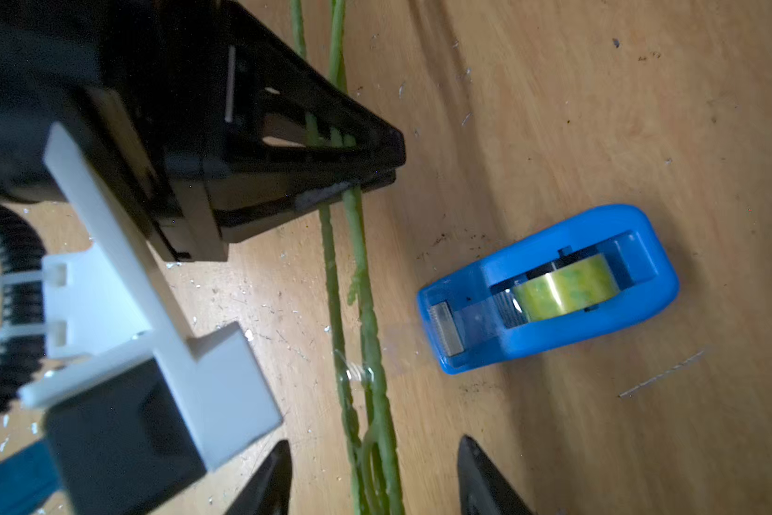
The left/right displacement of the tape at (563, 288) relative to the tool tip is eighty-six millimetres right.
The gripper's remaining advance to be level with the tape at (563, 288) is sixty-one millimetres.
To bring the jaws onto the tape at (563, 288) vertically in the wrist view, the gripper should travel twenty-two millimetres up.
